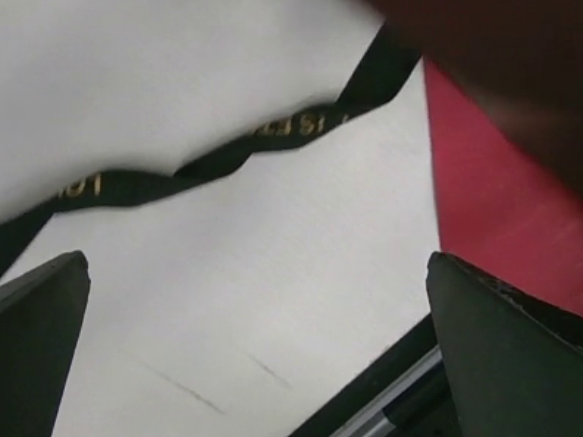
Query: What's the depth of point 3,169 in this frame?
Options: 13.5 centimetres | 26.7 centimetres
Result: 26.7 centimetres
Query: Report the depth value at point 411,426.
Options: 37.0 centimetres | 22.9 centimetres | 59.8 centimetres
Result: 37.0 centimetres
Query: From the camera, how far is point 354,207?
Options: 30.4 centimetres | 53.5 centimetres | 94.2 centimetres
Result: 30.4 centimetres
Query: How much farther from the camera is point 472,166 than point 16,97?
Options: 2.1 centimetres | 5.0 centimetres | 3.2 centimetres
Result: 5.0 centimetres
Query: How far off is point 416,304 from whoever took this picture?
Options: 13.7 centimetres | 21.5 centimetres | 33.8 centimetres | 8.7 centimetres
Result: 33.8 centimetres
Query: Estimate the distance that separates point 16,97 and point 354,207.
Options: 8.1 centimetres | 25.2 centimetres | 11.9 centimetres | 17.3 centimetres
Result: 17.3 centimetres
